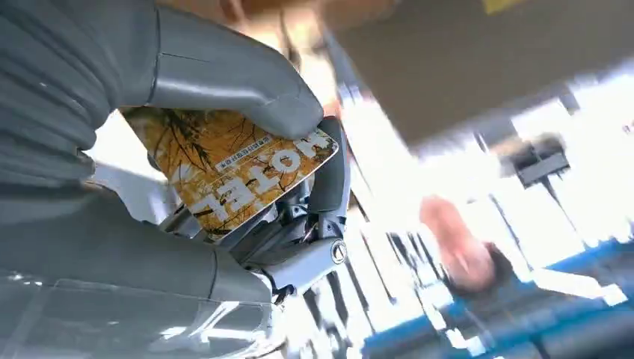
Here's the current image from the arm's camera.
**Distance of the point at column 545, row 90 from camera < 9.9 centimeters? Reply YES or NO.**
NO

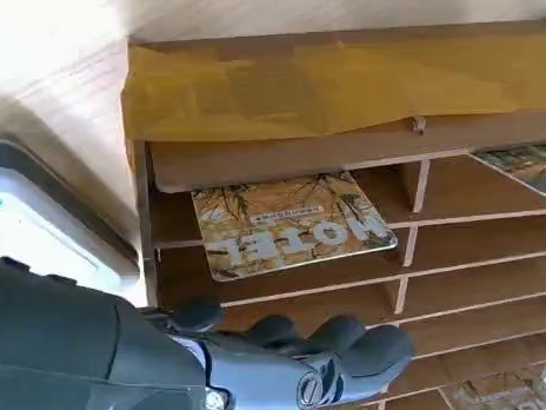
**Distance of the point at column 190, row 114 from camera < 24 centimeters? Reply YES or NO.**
YES

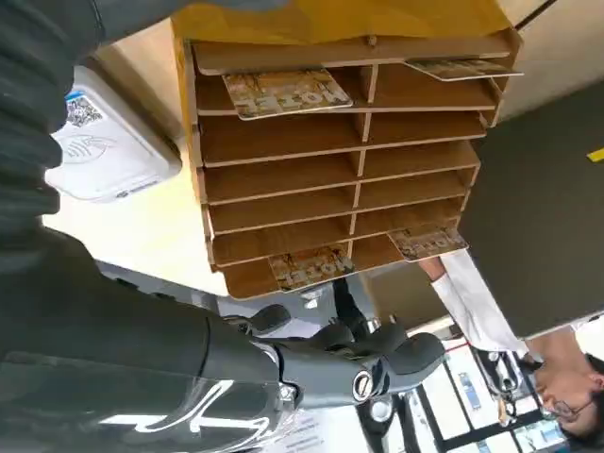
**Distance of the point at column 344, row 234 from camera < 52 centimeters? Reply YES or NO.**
YES

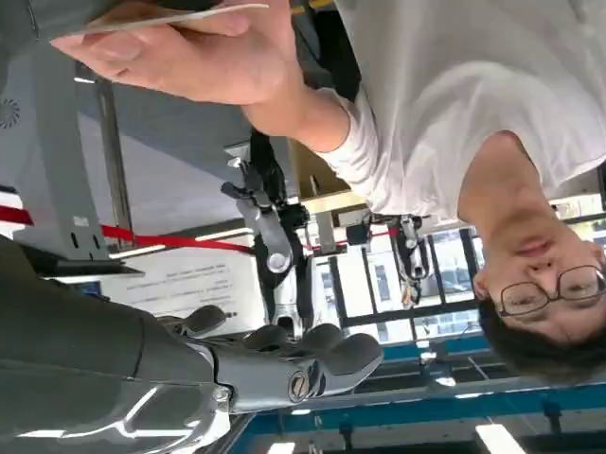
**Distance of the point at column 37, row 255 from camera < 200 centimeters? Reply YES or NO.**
YES

